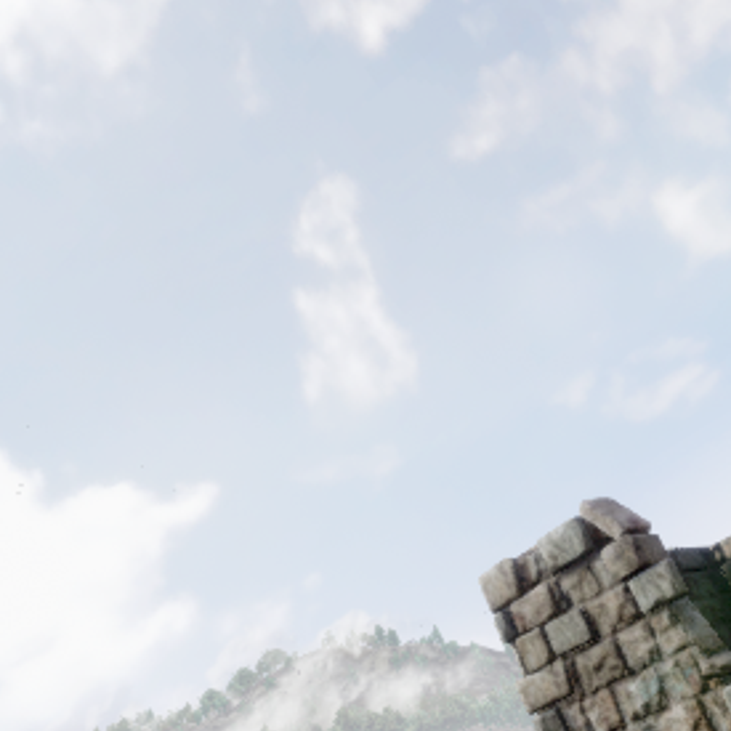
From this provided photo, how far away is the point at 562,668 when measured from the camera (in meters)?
8.89

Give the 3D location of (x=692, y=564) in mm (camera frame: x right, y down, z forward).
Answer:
(5079, 3095, 12601)

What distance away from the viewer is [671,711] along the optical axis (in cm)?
802

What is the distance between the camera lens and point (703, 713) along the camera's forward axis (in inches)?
307

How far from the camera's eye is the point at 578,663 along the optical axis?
8806 millimetres

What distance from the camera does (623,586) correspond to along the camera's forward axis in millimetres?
8554

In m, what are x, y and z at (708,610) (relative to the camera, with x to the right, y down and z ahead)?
(5.15, 3.66, 12.17)

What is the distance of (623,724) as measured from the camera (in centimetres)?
836

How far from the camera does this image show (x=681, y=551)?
12629 mm

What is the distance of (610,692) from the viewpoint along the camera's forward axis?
851cm

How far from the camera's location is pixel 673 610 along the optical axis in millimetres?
8179
